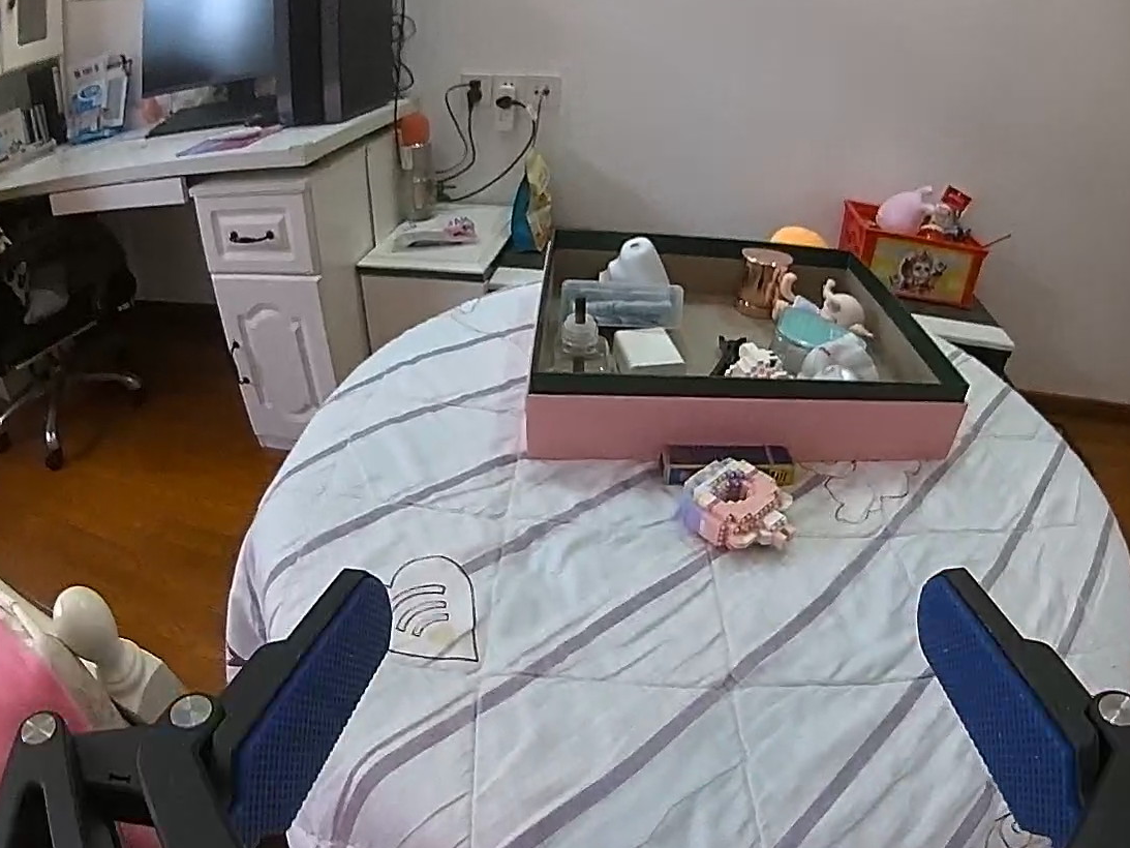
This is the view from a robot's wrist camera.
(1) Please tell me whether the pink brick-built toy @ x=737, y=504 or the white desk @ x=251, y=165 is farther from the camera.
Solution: It would be the white desk.
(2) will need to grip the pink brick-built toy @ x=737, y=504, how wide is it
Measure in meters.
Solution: Approximately 0.059 meters.
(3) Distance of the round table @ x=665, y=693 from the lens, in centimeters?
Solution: It's 24.9 centimeters away.
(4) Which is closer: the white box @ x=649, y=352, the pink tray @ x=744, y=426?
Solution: Should be the pink tray.
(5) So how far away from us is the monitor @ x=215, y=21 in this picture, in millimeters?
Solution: It's about 1123 millimeters away.
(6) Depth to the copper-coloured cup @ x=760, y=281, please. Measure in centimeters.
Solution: About 53.5 centimeters.
